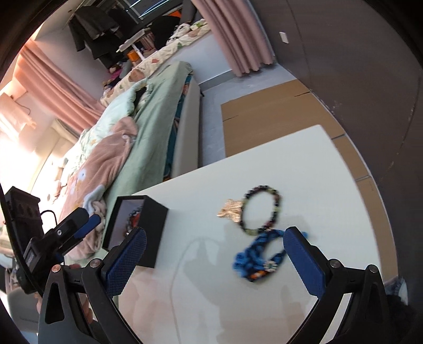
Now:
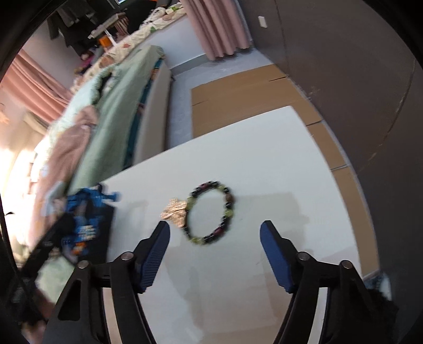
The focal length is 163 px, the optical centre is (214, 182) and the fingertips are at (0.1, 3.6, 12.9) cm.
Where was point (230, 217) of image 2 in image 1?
[278, 213]
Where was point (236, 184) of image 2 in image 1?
[282, 187]
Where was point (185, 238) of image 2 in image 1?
[240, 231]
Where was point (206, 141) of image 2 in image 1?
[252, 154]
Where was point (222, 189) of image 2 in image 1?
[271, 191]
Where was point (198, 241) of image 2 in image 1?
[252, 233]
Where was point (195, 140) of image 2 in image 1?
[242, 153]
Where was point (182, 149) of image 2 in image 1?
[232, 160]
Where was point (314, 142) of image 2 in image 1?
[340, 156]
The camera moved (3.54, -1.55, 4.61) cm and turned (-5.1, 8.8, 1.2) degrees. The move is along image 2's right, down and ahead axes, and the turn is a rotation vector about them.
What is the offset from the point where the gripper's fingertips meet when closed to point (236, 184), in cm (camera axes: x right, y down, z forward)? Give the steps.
Match in image 1: (282, 187)
Lens distortion: too large to triangulate
Depth ≈ 17.4 cm
Right of the camera = (x − centre x) × depth ÷ focal length = (236 − 214) × 17.4 ÷ 163 = 2.3 cm
Down from the camera = (y − centre y) × depth ÷ focal length = (184 − 182) × 17.4 ÷ 163 = 0.2 cm
From the fingertips = (right, down, depth) − fingertips = (2.3, 0.2, 17.4) − (0.1, 3.6, 12.9) = (2.2, -3.4, 4.5) cm
Would the fingertips close on that exact spot? no
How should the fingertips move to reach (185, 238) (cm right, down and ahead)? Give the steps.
Match in image 1: (240, 231)
Lens distortion: too large to triangulate
Depth ≈ 17.1 cm
Right of the camera ≈ -3.2 cm
Down from the camera ≈ 6.3 cm
From the fingertips = (right, down, depth) − fingertips = (-3.2, 6.3, 17.1) − (0.1, 3.6, 12.9) = (-3.3, 2.7, 4.2) cm
Would the fingertips close on that exact spot? no
